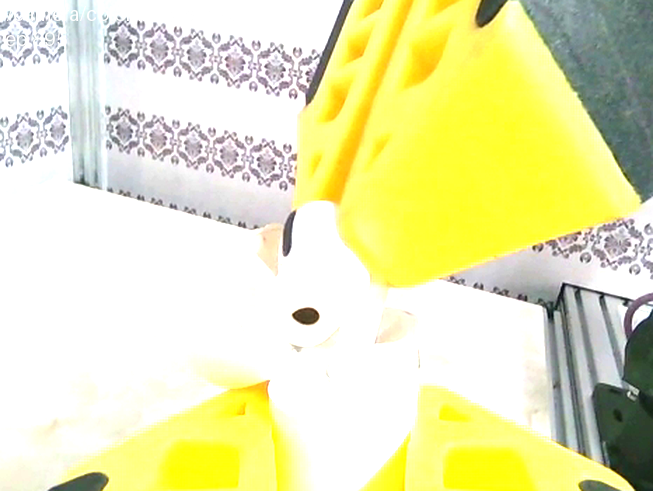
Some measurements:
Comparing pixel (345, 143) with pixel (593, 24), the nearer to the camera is pixel (593, 24).
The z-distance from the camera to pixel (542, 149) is 7.0 centimetres.
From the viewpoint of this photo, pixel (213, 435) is 7.2 centimetres away.
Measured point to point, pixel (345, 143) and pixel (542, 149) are 3.4 centimetres apart.
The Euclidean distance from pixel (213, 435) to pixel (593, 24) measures 7.3 centimetres.
